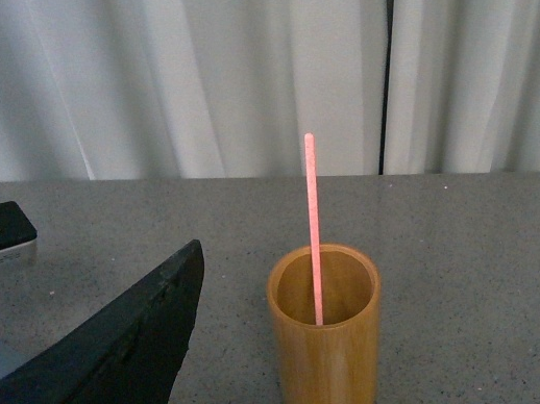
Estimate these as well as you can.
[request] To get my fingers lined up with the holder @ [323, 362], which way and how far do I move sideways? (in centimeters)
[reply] Left: 1.4 centimeters
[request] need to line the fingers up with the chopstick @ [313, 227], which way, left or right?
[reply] Left
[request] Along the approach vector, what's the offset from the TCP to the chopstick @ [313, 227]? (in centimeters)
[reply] Approximately 16.9 centimeters
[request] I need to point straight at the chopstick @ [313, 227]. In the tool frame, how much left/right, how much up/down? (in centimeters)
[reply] Left: 2.3 centimeters / down: 13.1 centimeters
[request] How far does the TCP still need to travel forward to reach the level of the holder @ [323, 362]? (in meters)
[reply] Approximately 0.093 meters
